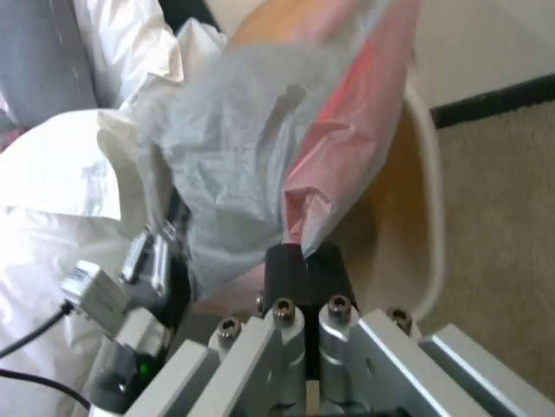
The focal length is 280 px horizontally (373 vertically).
**Which one is closer up, the surface at (535,239) or the surface at (130,364)? Reply in plain English.**
That would be the surface at (130,364).

**How much farther from the camera is the surface at (491,107) than the surface at (495,209)? Reply in plain English.**
That's about 4.0 in.

**Is the separation between the surface at (51,182) and the camera under 36 in? Reply YES or NO.**
YES

